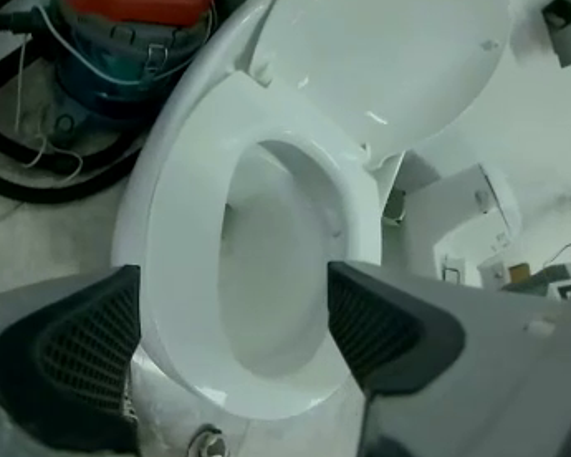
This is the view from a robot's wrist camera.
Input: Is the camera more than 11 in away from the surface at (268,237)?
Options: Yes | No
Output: Yes
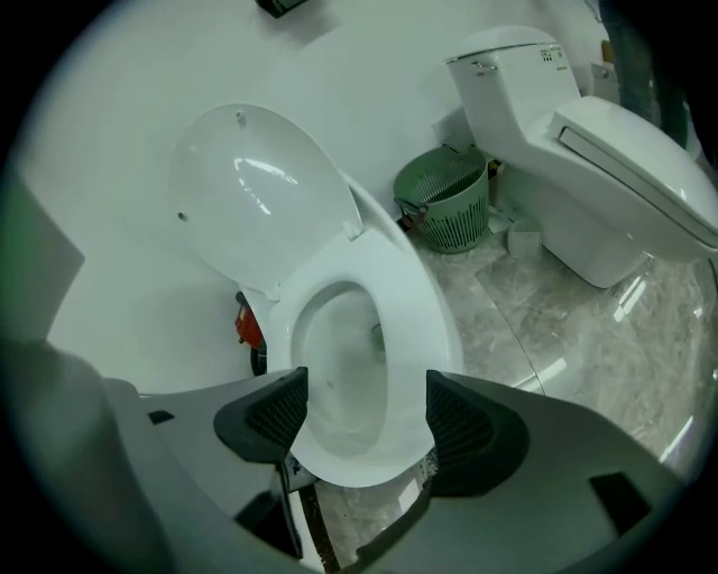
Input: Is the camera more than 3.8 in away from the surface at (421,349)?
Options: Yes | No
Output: Yes
